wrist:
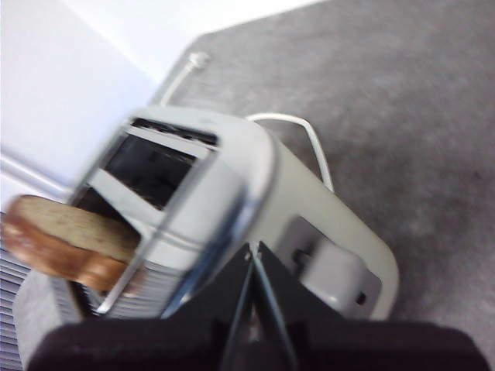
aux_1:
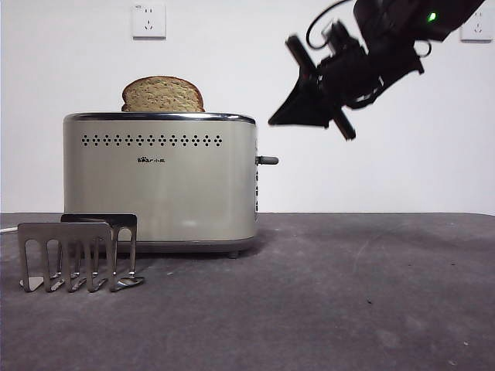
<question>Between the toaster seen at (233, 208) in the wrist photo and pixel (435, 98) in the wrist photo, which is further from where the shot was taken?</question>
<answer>pixel (435, 98) in the wrist photo</answer>
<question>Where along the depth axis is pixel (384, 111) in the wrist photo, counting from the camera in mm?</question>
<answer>Somewhere near 365 millimeters.</answer>
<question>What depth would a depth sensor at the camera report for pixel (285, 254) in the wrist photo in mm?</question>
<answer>Somewhere near 165 millimeters.</answer>
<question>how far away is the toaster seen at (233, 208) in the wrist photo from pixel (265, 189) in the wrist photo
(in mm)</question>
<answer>The distance is about 16 millimeters.</answer>
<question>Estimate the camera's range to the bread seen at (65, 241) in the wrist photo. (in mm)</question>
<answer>I'd say 189 millimeters.</answer>
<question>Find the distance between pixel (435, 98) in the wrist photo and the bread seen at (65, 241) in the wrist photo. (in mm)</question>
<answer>Around 329 millimeters.</answer>
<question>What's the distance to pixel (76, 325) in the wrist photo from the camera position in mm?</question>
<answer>It's roughly 57 millimeters from the lens.</answer>
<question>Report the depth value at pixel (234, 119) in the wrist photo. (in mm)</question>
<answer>It's 192 millimeters away.</answer>
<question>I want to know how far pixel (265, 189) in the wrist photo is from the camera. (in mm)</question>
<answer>I'd estimate 154 millimeters.</answer>
